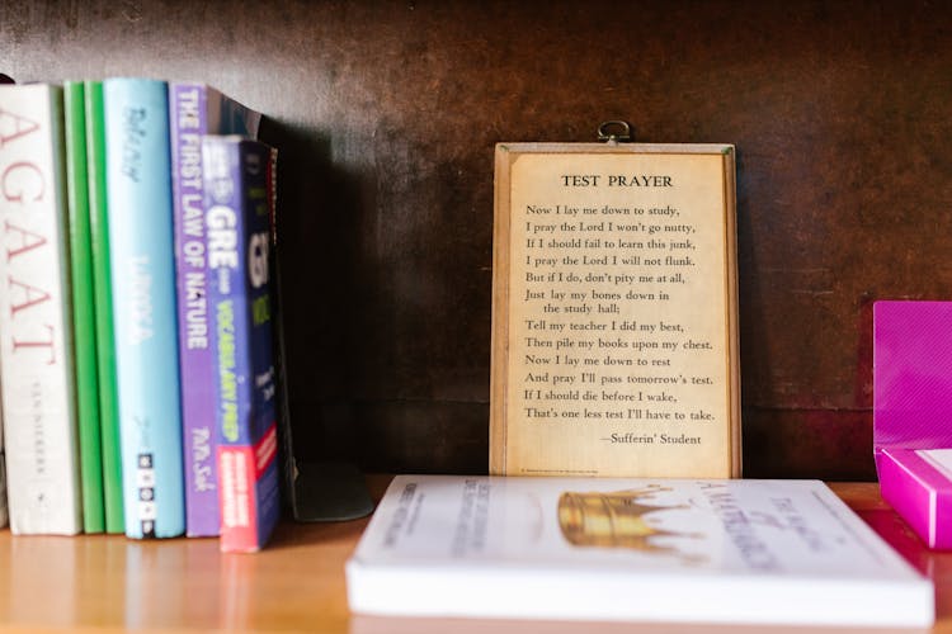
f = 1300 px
Please give distance of the aged paper located at (614, 311) from the white book lying flat located at (631, 552).
A. 1.12 metres
B. 0.58 metres
C. 0.15 metres
D. 0.30 metres
Answer: C
Distance, the light blue book spine located at (145, 303) to the purple book spine located at (192, 304)?
A. 0.05 metres
B. 0.02 metres
C. 0.01 metres
Answer: B
Pick the nearer of the point at (325, 419) and the green book spine located at (104, 302).
A. the point at (325, 419)
B. the green book spine located at (104, 302)
Answer: B
How far does the light blue book spine located at (145, 303) lie from the point of view of this shot?
A. 0.60 metres
B. 0.30 metres
C. 1.19 metres
D. 0.15 metres
Answer: A
Along the viewing direction, how far away is the purple book spine located at (192, 304)?
A. 0.59 metres
B. 2.73 metres
C. 0.28 metres
D. 1.28 metres
Answer: A
Find the depth of the white book lying flat located at (631, 552).
A. 0.19 metres
B. 0.56 metres
C. 0.39 metres
D. 0.27 metres
Answer: B
What's the depth of the aged paper located at (614, 311) in this frame?
A. 2.38 metres
B. 0.67 metres
C. 4.48 metres
D. 1.26 metres
Answer: B
